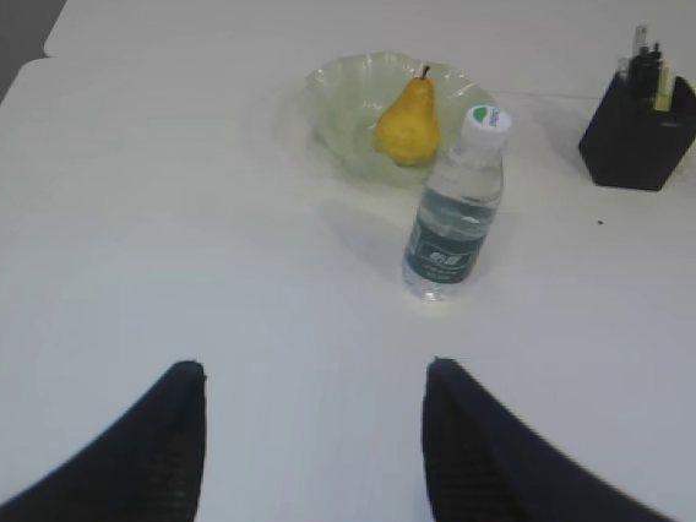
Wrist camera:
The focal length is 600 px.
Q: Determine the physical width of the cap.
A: I'd say 2.9 centimetres.
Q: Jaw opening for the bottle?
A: Around 5.3 centimetres, I'd say.
